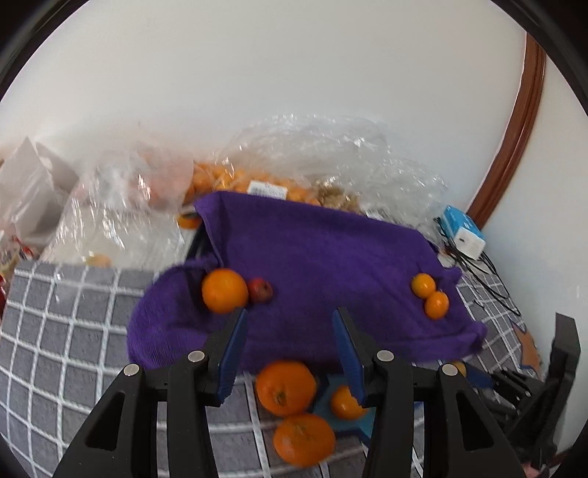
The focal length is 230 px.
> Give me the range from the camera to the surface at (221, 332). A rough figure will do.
about 9 cm
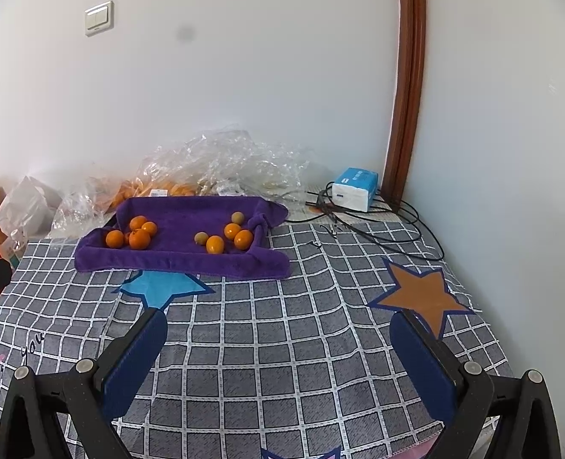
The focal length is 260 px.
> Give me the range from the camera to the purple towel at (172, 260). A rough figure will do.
about 40 cm
